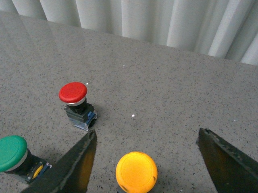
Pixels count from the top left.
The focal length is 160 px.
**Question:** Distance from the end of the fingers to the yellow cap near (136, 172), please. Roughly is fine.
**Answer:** 0.06 m

